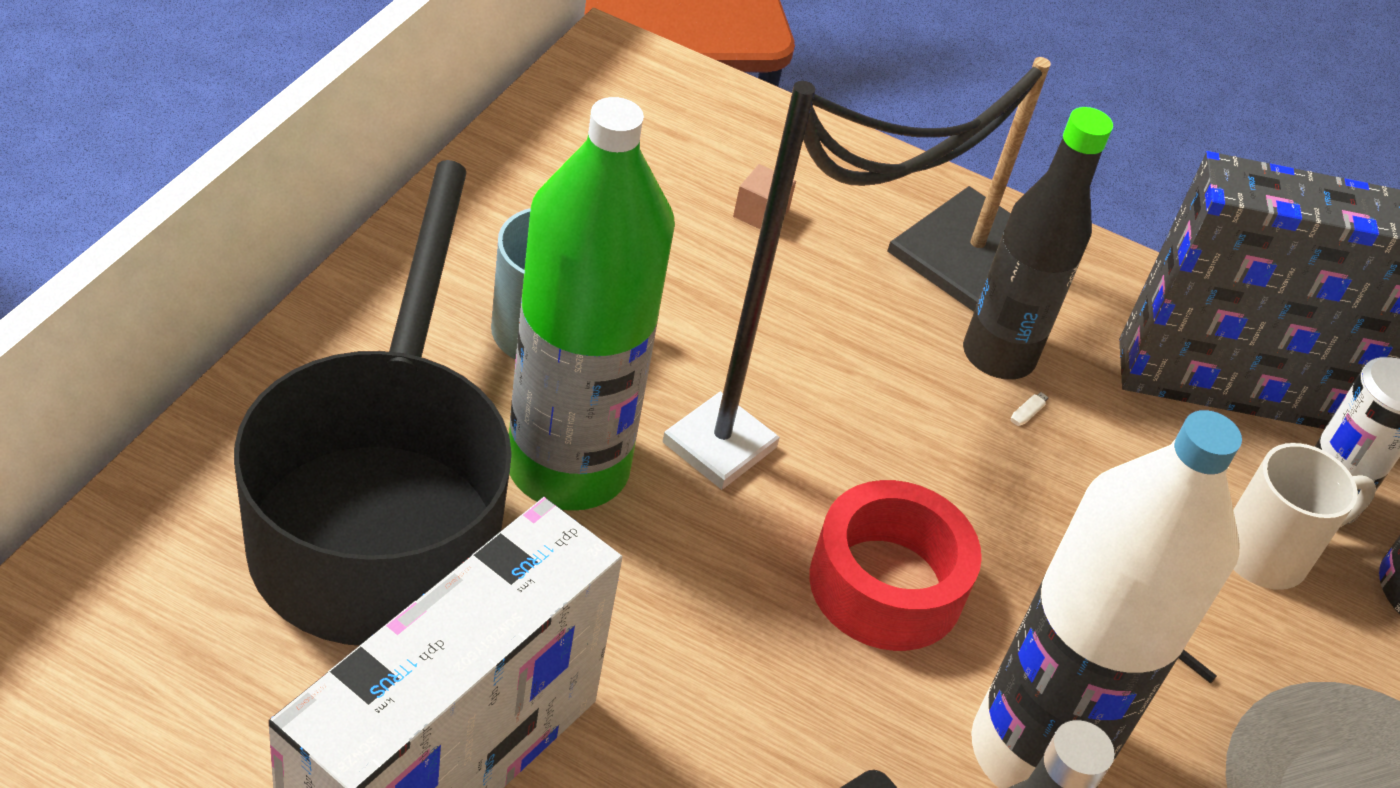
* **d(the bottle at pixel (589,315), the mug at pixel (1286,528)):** 51.0 cm
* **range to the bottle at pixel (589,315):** 104.2 cm
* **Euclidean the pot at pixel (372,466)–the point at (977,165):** 180.8 cm
